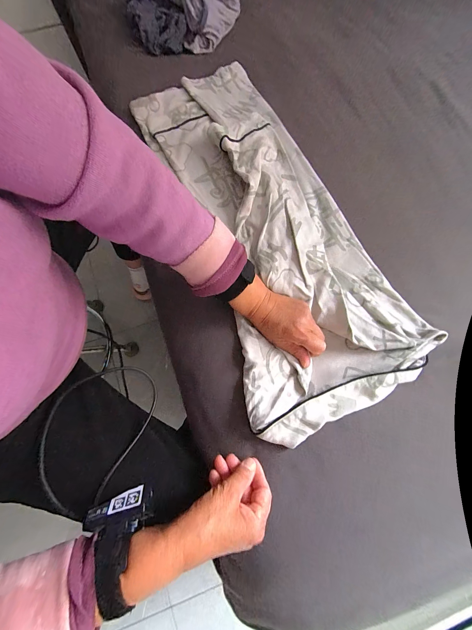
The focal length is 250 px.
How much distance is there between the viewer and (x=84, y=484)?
12.40 inches

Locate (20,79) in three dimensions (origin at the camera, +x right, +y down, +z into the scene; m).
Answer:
(-0.132, -0.144, 0.154)

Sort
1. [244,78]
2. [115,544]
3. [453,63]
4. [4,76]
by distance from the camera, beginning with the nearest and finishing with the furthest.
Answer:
[4,76], [115,544], [244,78], [453,63]

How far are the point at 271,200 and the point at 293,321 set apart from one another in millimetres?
211

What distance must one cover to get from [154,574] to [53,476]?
0.176 m

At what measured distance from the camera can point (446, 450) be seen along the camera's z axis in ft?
1.100

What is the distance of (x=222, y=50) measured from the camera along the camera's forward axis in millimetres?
545

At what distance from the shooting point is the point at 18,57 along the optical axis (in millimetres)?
155

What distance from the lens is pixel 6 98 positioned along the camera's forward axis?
0.149m

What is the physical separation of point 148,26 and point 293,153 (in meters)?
0.442

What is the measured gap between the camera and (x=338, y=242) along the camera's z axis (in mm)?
420

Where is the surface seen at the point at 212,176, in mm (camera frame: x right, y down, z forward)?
(-42, -252, 460)

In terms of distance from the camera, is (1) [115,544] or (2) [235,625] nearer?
(1) [115,544]

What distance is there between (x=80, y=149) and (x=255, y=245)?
268mm

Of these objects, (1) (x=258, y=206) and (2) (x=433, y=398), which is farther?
(1) (x=258, y=206)

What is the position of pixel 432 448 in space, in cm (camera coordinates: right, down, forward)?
(26.1, 17.8, 33.5)

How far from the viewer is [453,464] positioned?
327 mm

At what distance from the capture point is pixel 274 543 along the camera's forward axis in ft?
1.018

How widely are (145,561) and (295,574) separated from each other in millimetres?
189

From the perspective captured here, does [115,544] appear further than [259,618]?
No

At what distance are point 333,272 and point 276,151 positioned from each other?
10.23 inches

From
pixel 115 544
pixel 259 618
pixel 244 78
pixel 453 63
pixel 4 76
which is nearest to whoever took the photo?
pixel 4 76

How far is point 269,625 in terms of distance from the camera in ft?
1.057
